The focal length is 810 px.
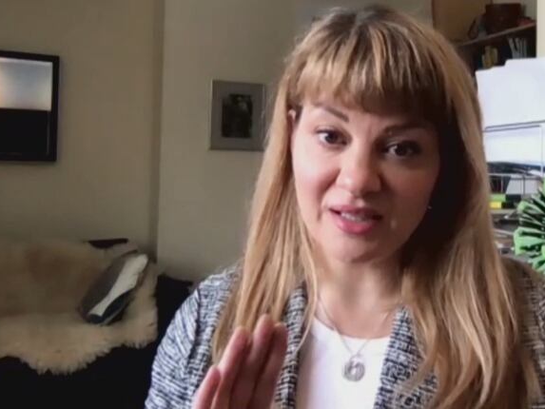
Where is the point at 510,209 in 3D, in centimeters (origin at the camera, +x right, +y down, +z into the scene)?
(46, 1, 154)

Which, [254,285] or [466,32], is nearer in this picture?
[254,285]

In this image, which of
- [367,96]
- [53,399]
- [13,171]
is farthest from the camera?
[13,171]

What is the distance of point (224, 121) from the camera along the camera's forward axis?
12.8 feet

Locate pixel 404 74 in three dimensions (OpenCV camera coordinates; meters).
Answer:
(0.15, -0.15, 0.94)

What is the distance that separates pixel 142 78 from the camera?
392cm

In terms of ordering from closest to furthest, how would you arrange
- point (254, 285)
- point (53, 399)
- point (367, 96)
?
point (367, 96), point (254, 285), point (53, 399)

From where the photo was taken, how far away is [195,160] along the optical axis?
384 cm

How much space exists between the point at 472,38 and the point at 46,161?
219 cm

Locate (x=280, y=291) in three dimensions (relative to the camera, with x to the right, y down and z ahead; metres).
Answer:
(0.01, 0.12, 1.10)

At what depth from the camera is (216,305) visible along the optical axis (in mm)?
1099

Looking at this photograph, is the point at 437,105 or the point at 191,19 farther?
the point at 191,19

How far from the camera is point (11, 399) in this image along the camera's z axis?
2858mm

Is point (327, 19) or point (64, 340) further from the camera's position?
point (64, 340)

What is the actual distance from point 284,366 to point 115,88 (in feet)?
9.98

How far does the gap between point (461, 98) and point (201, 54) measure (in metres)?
2.96

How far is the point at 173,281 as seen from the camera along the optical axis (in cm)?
345

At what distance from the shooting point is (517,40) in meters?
3.76

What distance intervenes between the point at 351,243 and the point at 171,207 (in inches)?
115

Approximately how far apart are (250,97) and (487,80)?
238 centimetres

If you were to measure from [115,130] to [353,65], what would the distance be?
3.05 m

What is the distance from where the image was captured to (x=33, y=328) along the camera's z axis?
3.04 meters

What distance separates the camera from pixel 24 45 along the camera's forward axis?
364cm
